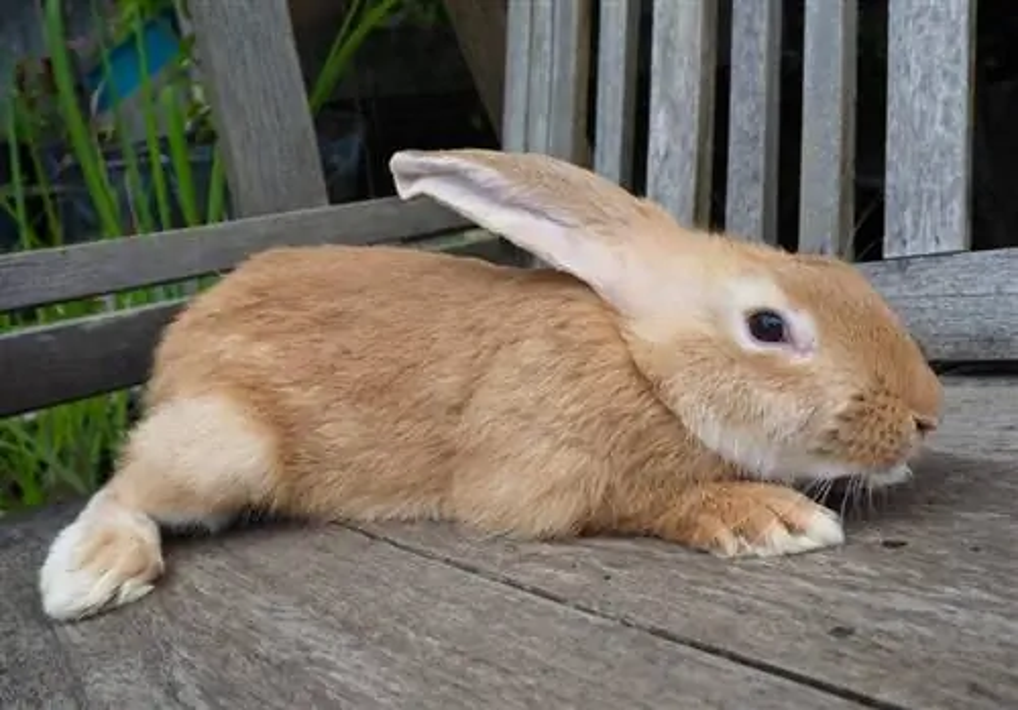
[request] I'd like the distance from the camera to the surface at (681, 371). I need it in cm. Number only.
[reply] 106.4
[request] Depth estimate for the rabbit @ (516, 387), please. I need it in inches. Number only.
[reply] 43.2
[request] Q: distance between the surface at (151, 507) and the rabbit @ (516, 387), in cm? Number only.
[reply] 20.3
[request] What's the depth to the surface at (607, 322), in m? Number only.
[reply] 1.098
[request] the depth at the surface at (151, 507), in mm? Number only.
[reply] 1136
